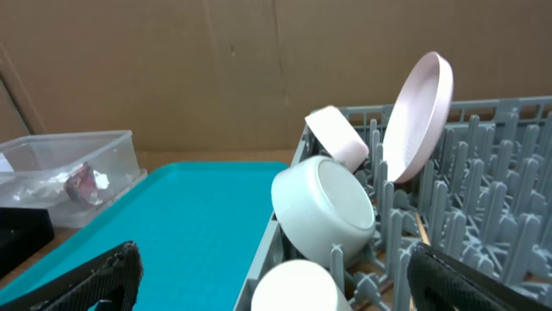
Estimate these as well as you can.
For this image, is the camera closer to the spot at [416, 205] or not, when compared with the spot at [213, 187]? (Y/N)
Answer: Y
